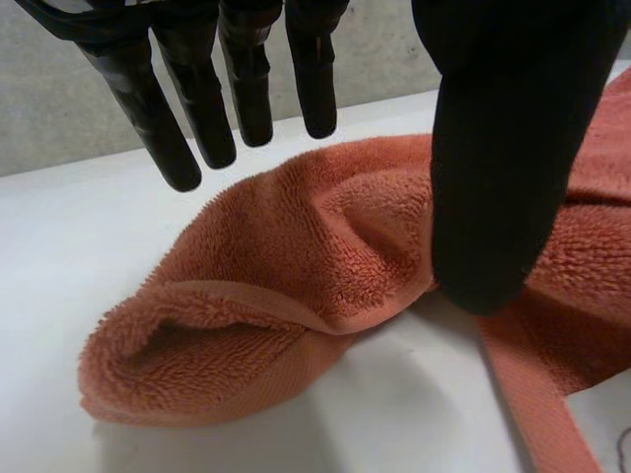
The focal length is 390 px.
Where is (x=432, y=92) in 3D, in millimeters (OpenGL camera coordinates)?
(219, 280, -729)

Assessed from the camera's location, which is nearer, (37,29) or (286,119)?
(37,29)

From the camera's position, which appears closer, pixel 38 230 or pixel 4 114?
pixel 38 230

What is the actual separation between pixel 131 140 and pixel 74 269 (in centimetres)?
41.0

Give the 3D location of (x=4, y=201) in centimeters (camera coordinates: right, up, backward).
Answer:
(-35.2, 4.3, -43.2)

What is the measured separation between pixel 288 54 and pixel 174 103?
0.199 metres

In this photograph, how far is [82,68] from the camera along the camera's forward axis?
0.543 m

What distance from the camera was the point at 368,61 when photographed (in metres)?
0.675

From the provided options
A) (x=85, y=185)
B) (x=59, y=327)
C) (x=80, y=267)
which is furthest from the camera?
(x=85, y=185)

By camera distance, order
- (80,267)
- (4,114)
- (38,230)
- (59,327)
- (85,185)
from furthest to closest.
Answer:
(4,114)
(85,185)
(38,230)
(80,267)
(59,327)

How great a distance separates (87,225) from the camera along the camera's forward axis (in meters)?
0.325

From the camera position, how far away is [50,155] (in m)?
0.573

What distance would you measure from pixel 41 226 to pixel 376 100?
1.855 feet

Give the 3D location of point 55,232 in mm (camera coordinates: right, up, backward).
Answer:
(-218, 6, -320)

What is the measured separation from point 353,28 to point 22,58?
19.23 inches

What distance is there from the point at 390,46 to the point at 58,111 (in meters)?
0.542

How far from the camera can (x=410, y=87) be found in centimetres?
72.1

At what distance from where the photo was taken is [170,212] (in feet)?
1.067

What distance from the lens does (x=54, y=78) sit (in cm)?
53.7

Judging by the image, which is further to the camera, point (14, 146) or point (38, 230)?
point (14, 146)

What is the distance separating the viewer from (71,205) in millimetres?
383

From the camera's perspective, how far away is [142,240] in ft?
0.914

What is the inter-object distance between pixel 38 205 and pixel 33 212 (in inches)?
0.84
